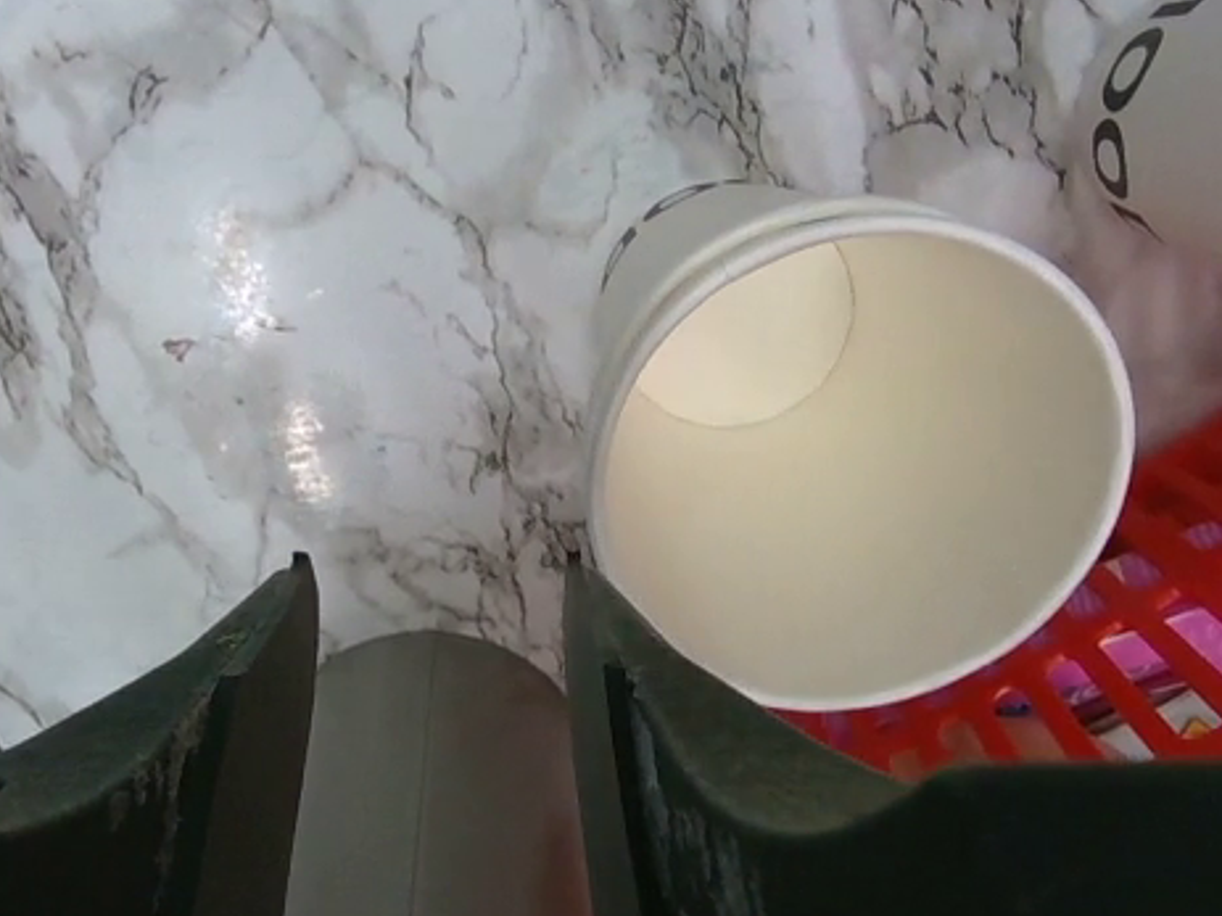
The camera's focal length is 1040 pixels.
The white paper cup at (793, 442) has a width of 9 cm.
